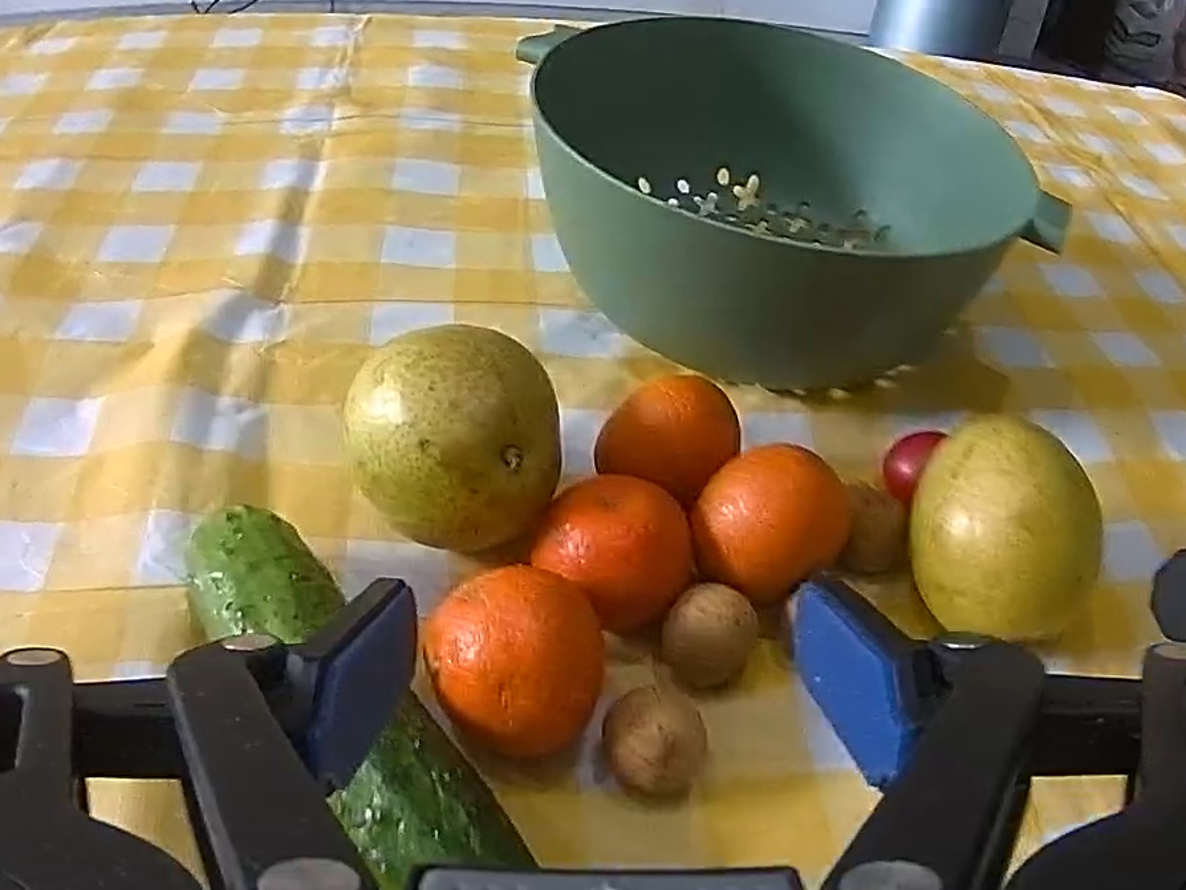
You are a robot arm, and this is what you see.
Comparing how far the small brown fruit at pixel [653, 736] and the cucumber at pixel [417, 808] are from the camera, the nearer is the cucumber.
From the image, the width of the small brown fruit at pixel [653, 736] is estimated at 2.5 centimeters.
